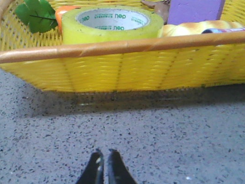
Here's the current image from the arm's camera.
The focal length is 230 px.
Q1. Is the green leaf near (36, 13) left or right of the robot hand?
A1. left

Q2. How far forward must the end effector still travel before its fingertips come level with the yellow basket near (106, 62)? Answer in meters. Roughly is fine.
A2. 0.08 m

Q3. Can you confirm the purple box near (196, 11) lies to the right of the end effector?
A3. yes

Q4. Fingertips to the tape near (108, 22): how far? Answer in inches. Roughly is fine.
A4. 9 in

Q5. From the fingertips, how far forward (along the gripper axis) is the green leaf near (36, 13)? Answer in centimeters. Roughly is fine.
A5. 24 cm

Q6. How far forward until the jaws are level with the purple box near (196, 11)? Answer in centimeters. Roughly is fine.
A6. 22 cm

